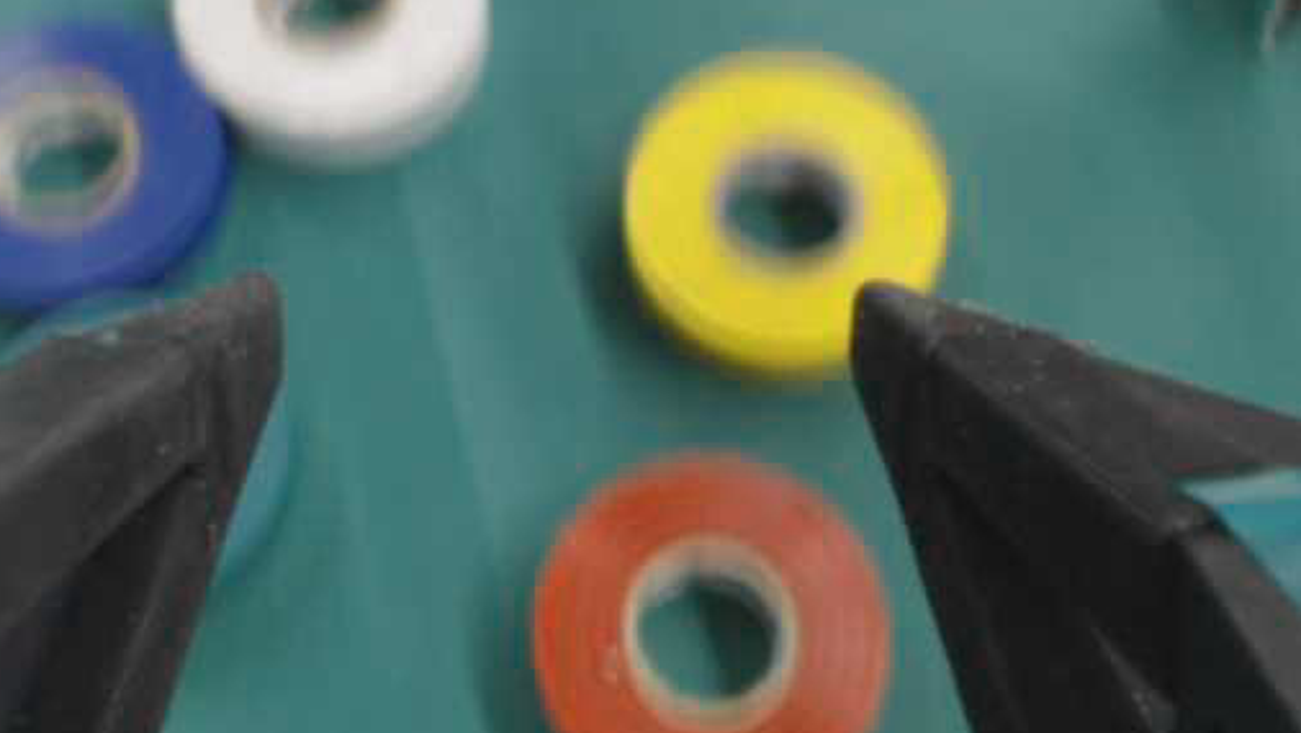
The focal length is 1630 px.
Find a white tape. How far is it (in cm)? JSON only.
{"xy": [332, 91], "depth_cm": 39.1}
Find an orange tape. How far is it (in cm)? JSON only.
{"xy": [698, 515], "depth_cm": 35.3}
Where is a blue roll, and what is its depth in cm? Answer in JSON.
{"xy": [93, 96], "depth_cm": 39.2}
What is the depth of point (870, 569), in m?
0.35
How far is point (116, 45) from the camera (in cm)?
39.5
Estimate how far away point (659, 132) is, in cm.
38.9
